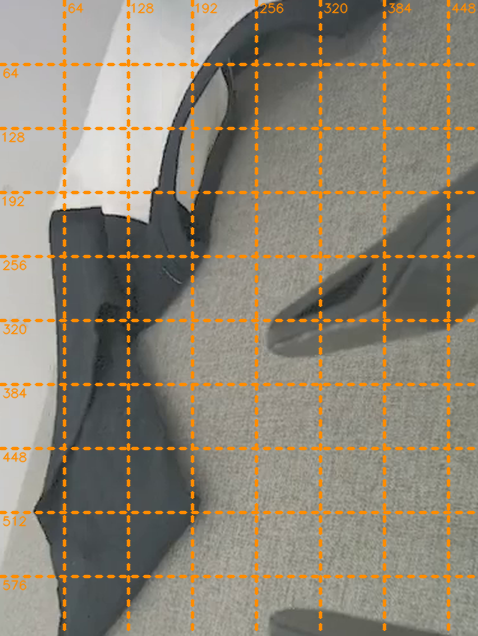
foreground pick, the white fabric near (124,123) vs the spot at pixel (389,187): The spot at pixel (389,187).
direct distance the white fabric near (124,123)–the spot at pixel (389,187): 176 mm.
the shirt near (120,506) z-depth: 301 mm.
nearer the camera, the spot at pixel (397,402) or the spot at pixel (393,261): The spot at pixel (393,261).
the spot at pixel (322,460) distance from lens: 231 mm.
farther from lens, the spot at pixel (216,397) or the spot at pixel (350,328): The spot at pixel (216,397).
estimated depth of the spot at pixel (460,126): 257 mm.
